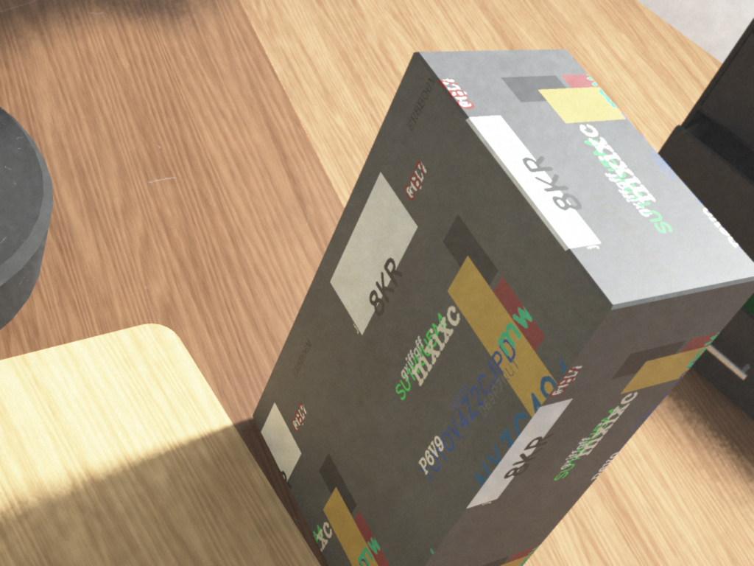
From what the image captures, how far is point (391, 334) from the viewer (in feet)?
1.072

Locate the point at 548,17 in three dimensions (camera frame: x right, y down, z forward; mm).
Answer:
(411, -638, 2642)

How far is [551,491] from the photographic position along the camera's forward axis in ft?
1.091

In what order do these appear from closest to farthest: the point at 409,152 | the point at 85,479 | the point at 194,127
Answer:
the point at 409,152 → the point at 85,479 → the point at 194,127

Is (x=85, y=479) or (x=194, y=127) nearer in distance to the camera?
(x=85, y=479)

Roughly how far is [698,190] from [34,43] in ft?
4.812

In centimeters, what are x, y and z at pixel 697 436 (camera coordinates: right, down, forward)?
(52.3, 25.0, 179.4)

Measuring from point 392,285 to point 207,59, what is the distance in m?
0.276

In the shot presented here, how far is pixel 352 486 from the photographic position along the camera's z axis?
1.171 ft

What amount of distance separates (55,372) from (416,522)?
148 mm

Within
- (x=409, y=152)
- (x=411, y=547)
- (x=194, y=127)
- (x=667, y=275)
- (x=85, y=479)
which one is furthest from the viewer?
(x=194, y=127)

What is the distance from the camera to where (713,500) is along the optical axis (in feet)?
5.593

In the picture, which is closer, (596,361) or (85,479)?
(596,361)

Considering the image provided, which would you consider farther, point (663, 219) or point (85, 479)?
point (85, 479)

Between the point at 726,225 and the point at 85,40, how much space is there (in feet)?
4.779

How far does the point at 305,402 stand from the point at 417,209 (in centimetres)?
9.7

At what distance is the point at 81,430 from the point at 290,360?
7.6cm

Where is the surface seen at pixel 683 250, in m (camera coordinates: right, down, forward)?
(0.077, -0.008, 0.277)

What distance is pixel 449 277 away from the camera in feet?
0.983

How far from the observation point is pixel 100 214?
456mm

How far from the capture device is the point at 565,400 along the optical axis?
281 mm

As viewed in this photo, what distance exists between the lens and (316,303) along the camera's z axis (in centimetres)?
36.0

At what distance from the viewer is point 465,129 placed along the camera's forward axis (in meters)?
0.286
